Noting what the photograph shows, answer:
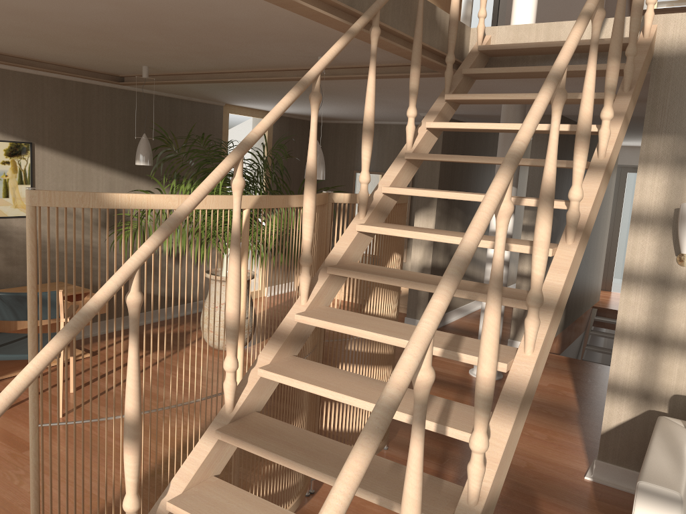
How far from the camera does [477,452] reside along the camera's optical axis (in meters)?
1.62

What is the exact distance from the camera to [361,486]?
5.76 feet

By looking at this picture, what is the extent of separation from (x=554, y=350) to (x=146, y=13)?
5.67m

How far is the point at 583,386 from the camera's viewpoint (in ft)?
17.2

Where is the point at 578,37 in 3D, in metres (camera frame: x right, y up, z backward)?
(0.75, 0.70, -1.88)

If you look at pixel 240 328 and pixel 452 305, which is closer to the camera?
pixel 240 328

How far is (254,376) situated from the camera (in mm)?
2242

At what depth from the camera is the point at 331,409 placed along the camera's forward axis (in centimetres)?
438

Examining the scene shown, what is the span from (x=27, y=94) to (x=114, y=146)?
92 cm

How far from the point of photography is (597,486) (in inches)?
139

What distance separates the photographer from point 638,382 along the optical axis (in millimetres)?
3441

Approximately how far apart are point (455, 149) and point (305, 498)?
14.9ft

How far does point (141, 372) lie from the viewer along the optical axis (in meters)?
4.88

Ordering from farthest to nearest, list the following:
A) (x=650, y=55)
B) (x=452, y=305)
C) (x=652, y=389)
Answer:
(x=452, y=305) > (x=652, y=389) > (x=650, y=55)

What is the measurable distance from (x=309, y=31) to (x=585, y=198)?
5.55ft

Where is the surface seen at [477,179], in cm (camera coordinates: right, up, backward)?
(167, 97, -739)

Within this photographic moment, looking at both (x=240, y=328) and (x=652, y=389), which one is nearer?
(x=240, y=328)

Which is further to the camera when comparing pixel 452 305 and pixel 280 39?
pixel 452 305

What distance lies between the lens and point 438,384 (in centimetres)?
505

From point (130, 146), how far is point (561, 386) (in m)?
4.62

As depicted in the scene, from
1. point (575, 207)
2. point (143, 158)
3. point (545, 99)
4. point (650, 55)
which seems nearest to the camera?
point (545, 99)

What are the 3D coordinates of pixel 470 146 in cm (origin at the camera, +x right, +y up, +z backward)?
(152, 132, -706)

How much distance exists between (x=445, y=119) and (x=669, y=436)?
1979 millimetres
